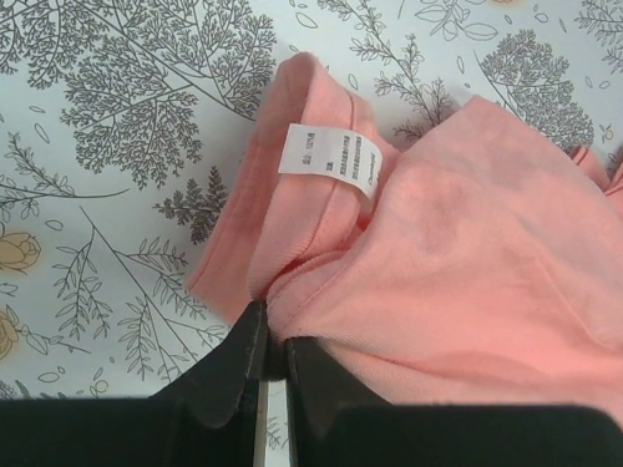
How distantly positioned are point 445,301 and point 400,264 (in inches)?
1.12

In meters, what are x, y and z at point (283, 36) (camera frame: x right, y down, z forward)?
(-0.013, -0.091, 0.230)

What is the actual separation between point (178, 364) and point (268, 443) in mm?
68

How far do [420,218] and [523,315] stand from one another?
0.236ft

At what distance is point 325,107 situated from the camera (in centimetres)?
17.3

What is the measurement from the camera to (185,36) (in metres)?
0.21

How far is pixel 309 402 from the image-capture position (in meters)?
0.08

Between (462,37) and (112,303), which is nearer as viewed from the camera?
(112,303)

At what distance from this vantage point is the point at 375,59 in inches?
9.75

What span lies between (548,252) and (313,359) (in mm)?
126

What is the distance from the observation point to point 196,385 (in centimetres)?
8.4

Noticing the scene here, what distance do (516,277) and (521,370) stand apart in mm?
54

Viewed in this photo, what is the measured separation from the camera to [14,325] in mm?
204

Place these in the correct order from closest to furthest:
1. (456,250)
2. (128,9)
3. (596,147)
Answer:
(456,250) < (128,9) < (596,147)

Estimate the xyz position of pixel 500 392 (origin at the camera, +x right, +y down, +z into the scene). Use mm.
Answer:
(82, 69, 213)

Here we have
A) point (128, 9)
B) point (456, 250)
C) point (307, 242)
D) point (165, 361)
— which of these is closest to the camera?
point (307, 242)

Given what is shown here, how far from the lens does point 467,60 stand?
0.27 metres

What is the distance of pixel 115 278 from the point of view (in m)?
0.22

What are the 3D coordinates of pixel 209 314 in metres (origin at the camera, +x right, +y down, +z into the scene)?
(-0.050, 0.040, 0.235)

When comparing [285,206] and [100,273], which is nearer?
[285,206]

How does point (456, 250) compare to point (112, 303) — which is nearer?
point (456, 250)

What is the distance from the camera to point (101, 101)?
20.6cm

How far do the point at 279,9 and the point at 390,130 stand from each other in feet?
0.26
